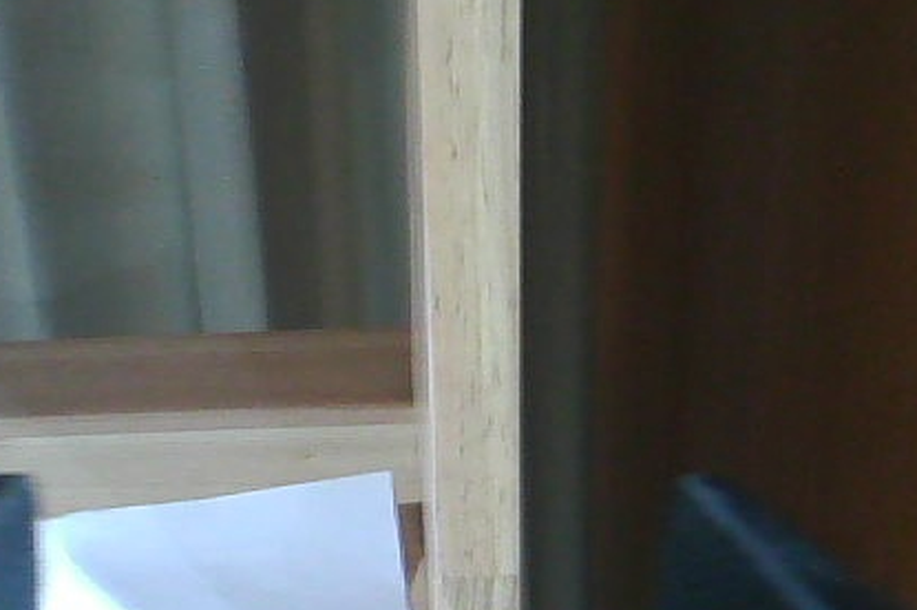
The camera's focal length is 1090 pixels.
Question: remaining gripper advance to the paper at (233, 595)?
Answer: 176 millimeters

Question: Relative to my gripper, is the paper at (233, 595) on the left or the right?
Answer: Left

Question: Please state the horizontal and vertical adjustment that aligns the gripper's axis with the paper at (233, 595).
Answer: 35 millimeters to the left / 138 millimeters down

